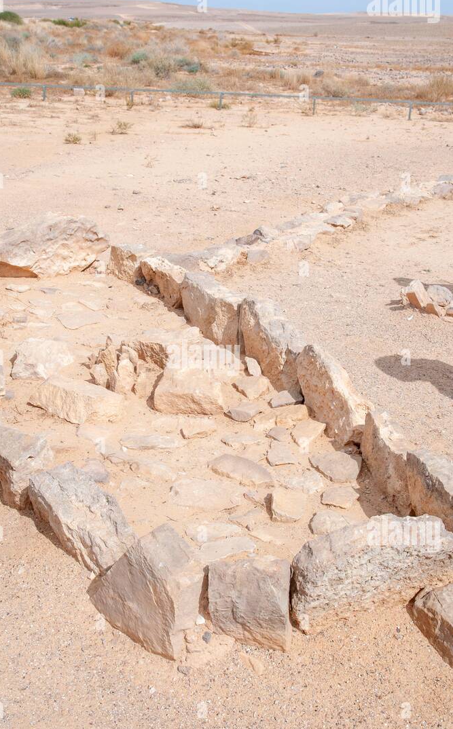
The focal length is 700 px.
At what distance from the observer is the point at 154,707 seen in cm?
310

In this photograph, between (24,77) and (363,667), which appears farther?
(24,77)

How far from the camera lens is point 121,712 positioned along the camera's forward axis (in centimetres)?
308

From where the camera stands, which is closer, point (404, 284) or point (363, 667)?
point (363, 667)

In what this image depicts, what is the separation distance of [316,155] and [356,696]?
13264 millimetres

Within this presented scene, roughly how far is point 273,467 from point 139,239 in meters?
5.49

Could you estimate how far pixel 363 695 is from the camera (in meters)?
3.19

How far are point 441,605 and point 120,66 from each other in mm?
26051

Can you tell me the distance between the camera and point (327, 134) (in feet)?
56.8

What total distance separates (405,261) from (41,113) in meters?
11.9

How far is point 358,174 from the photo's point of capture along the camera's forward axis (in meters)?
13.6

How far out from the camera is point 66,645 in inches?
133

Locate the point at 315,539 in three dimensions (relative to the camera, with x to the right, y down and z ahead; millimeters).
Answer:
(436, 858, 3407)

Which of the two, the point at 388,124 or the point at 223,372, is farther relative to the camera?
the point at 388,124

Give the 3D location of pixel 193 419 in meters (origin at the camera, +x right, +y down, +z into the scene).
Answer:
(-0.24, 0.41, 5.08)

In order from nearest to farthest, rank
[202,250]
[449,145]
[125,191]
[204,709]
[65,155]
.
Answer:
1. [204,709]
2. [202,250]
3. [125,191]
4. [65,155]
5. [449,145]

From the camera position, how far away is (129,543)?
3.68m

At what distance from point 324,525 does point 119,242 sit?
20.2ft

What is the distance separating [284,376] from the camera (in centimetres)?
558

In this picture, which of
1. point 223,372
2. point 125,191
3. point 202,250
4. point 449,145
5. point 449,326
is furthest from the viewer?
point 449,145

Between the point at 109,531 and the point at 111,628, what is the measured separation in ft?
1.64

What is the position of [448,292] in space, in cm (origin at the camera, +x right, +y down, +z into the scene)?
(242, -78, 774)

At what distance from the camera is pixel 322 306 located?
25.0 feet
